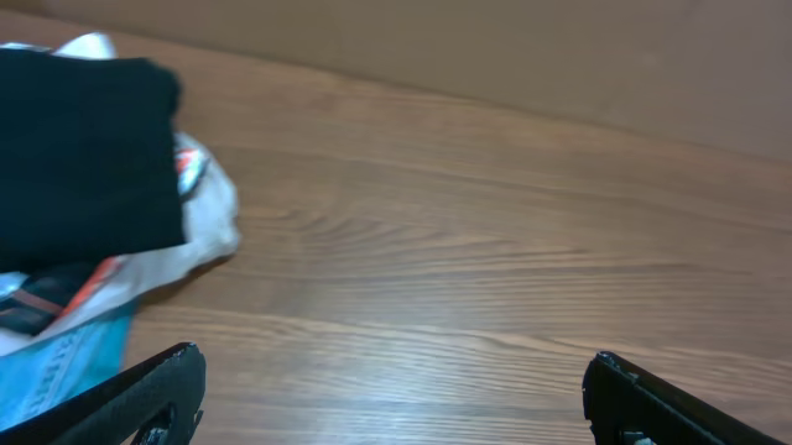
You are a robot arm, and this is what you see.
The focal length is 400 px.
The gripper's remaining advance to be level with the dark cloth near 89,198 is 16.3 cm.
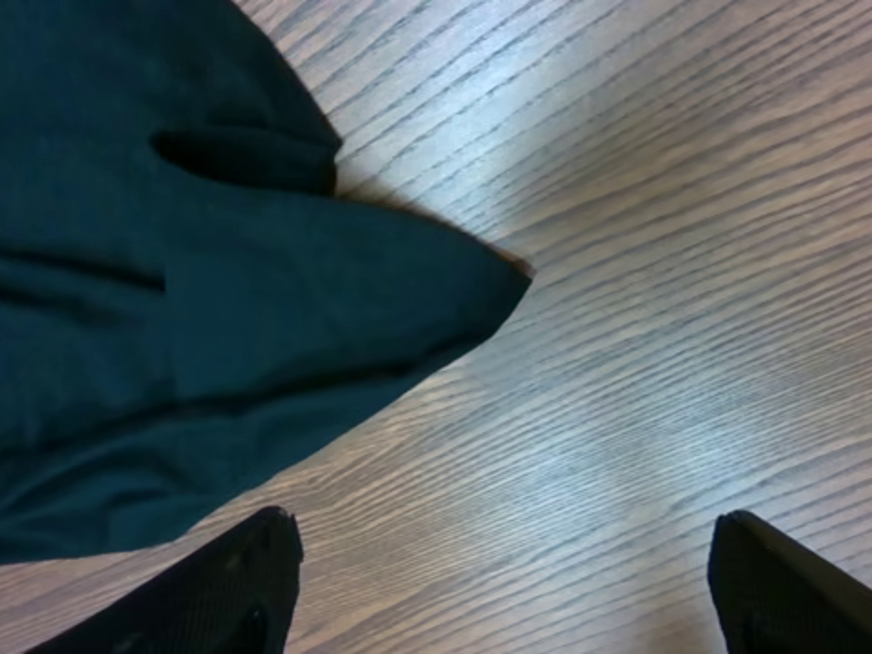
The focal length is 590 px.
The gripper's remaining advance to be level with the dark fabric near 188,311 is 18.9 cm.
